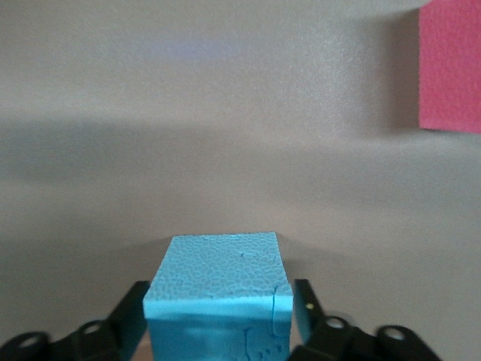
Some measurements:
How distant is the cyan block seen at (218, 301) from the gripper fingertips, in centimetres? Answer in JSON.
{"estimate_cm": 5.4}
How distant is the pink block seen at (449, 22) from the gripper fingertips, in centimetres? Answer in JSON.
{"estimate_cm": 16.8}
